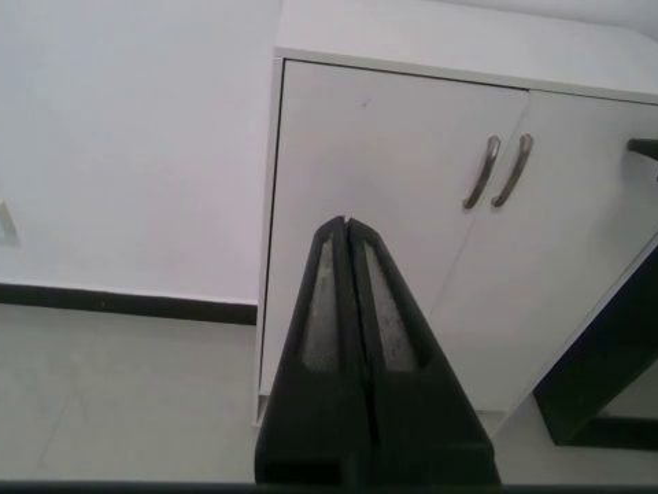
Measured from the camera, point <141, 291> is 38.7 inches away.
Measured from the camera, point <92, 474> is 29.4 inches away.
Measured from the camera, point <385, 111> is 17.3 inches away.
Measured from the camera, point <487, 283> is 24.2 inches away.
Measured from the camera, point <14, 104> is 27.6 inches away.
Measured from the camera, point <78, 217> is 33.4 inches away.
